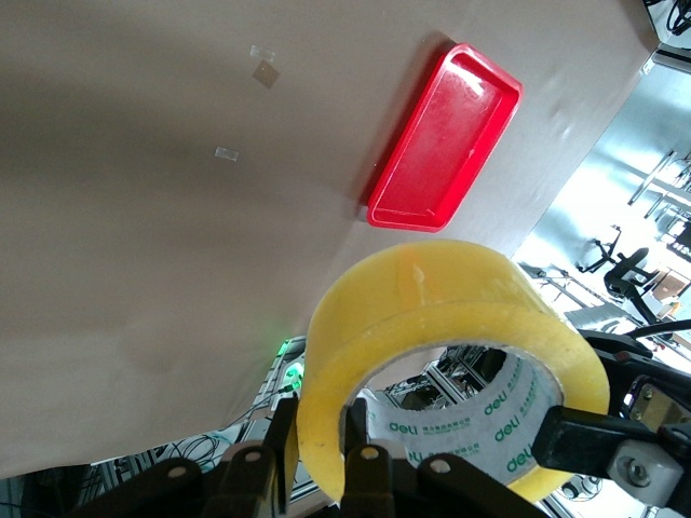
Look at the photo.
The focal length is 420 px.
| tape visible | Yep |
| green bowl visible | Nope |
| camera-to-pixel [482, 19] distance (inches) | 26.6 |
